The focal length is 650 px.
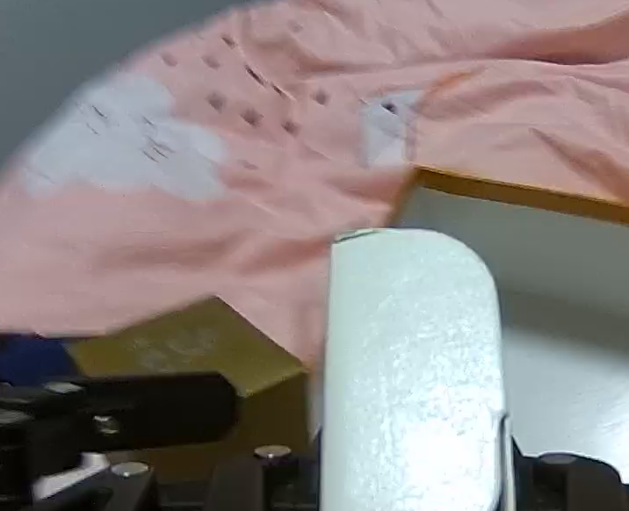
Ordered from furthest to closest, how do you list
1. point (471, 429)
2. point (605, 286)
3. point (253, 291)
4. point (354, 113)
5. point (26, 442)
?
1. point (354, 113)
2. point (253, 291)
3. point (605, 286)
4. point (26, 442)
5. point (471, 429)

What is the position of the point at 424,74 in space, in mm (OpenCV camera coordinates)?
(91, -155, 539)

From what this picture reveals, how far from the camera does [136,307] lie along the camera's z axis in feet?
1.39

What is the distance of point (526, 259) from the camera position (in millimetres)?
352

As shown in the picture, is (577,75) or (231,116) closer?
(577,75)

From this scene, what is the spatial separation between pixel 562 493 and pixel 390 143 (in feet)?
1.48

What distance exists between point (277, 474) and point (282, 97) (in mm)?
532

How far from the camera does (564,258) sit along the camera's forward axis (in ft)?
1.10

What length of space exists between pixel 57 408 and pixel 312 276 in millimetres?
303

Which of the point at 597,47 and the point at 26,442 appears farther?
the point at 597,47

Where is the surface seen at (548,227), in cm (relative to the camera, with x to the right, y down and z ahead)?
(11.9, -1.5, 32.2)

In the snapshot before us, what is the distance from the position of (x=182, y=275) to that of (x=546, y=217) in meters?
0.25

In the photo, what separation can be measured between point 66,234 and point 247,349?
0.957 feet

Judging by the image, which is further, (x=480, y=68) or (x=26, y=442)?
(x=480, y=68)

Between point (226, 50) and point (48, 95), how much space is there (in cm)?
85.7

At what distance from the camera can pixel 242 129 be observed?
58.3 centimetres

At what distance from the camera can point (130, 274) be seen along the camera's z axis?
44.5 cm

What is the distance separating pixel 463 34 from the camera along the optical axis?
1.796 ft

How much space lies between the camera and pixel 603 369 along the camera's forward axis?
1.180ft

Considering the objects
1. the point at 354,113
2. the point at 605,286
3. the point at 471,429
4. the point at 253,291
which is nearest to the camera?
the point at 471,429

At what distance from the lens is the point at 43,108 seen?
4.318 ft

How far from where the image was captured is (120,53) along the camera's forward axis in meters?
1.40

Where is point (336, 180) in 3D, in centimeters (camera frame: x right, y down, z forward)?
(1.7, -5.8, 51.1)
